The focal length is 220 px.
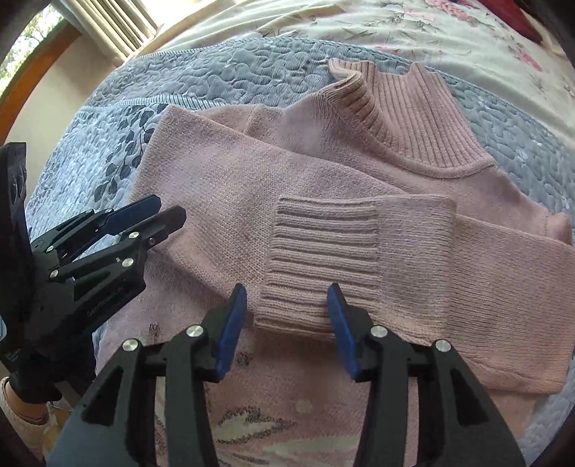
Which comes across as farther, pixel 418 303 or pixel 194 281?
pixel 194 281

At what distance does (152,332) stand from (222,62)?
0.338 meters

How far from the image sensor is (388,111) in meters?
0.187

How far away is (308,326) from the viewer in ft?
0.418

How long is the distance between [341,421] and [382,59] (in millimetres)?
383

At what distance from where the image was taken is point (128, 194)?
0.217m

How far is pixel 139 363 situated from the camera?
0.058 metres

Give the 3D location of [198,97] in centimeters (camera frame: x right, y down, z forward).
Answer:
(-11.6, -17.7, 23.5)

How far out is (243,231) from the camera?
6.26 inches

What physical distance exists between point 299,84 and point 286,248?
0.201 metres

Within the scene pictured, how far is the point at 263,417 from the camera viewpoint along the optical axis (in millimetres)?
121

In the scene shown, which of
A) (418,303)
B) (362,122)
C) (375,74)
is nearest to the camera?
(418,303)

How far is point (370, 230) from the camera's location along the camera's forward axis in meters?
0.136

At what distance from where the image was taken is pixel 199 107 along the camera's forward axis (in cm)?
23.4

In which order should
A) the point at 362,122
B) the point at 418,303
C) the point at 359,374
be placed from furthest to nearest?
the point at 362,122 → the point at 418,303 → the point at 359,374

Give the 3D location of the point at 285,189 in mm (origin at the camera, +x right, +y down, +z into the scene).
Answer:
(-1, -34, 170)

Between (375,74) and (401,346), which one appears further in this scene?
(375,74)

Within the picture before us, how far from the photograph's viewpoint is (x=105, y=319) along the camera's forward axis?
78 millimetres

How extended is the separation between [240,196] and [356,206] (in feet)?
0.285

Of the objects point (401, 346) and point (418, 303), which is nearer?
point (401, 346)

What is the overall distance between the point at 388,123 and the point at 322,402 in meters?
0.232

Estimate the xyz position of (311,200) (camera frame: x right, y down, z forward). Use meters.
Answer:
(0.016, -0.023, 0.151)

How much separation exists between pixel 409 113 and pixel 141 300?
31.6 centimetres
